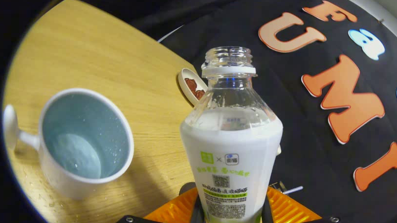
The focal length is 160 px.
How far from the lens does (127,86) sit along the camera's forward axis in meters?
0.310

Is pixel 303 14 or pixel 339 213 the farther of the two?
pixel 303 14

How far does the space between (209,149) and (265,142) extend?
2.8 cm

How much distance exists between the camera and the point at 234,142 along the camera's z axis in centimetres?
7.1

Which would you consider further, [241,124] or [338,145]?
[338,145]

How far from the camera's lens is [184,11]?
2.557 feet

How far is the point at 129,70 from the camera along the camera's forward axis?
34.8 cm

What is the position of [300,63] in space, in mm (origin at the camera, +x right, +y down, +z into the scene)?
(422, -252, 559)

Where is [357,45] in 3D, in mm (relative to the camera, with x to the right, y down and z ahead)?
(755, -425, 428)

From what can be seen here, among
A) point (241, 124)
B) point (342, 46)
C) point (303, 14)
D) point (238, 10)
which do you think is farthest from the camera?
point (238, 10)

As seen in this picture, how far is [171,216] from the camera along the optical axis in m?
0.089

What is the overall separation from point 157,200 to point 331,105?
2.168 feet

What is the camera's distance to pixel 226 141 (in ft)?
0.234

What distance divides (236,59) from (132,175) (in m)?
0.204

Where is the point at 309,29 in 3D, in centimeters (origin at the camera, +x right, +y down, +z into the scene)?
(51.7, -50.0, 56.2)

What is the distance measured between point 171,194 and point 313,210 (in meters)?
0.634

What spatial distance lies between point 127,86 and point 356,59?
89.2 centimetres

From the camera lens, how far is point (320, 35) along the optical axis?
1.738ft

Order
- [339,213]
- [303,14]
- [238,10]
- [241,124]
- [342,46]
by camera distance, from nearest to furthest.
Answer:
[241,124], [339,213], [342,46], [303,14], [238,10]

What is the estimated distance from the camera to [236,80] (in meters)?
0.086

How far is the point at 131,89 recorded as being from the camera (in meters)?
0.317

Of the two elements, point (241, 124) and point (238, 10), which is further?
point (238, 10)

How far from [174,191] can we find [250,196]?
0.588 feet
